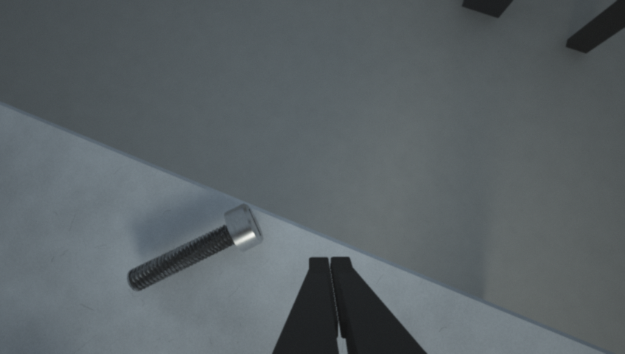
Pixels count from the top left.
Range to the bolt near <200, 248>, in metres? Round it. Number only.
0.13

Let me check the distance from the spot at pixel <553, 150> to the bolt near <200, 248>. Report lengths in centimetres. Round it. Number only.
132

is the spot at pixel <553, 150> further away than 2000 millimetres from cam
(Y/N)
N

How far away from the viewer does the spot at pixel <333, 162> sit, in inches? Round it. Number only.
40

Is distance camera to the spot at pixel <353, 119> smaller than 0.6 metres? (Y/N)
N

